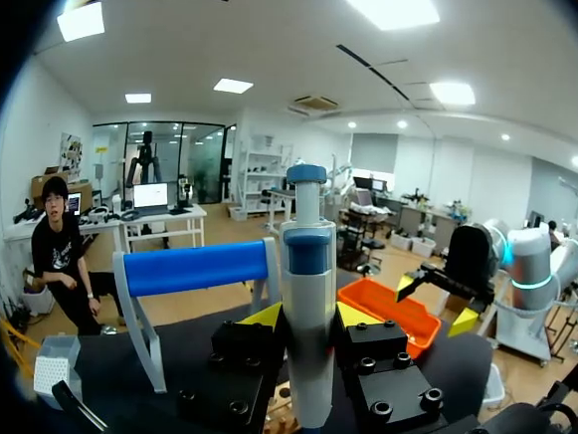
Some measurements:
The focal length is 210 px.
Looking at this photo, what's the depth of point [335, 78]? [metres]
The distance between the lens and point [335, 78] is 2.575 m.
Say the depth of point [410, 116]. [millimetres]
The depth of point [410, 116] is 3271 mm.
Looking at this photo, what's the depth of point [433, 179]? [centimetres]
Point [433, 179] appears at a camera distance of 416.0 cm.
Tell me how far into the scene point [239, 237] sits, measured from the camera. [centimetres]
From the viewpoint of this photo, point [239, 237] is 342.2 cm away.
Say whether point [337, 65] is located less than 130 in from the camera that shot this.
Yes.
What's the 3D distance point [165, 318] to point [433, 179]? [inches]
Going straight from point [165, 318] to point [433, 179] covers 218.0 in.
